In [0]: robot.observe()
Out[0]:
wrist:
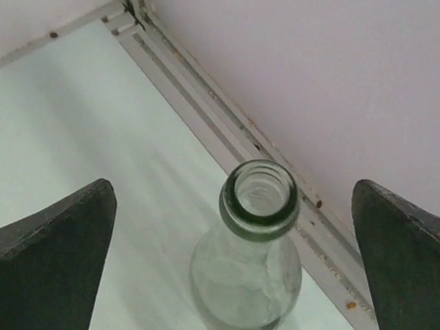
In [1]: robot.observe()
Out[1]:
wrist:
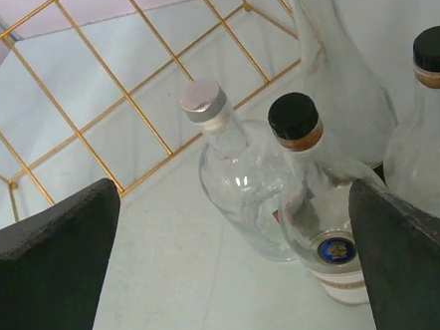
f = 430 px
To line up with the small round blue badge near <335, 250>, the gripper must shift right.
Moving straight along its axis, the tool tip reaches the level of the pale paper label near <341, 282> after 5cm.
